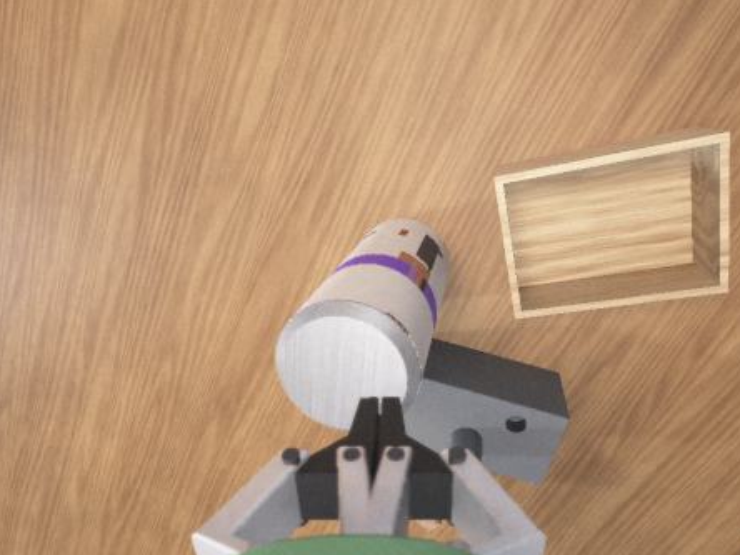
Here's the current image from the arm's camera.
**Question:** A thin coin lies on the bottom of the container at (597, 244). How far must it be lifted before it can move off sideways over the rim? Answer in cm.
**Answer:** 4 centimetres

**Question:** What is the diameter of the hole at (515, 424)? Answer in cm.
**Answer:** 1 centimetre

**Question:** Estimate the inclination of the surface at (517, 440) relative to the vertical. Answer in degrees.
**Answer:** 89 degrees

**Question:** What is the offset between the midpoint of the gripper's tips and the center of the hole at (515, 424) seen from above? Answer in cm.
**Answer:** 9 centimetres

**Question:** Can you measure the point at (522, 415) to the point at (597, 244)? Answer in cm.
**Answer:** 10 centimetres

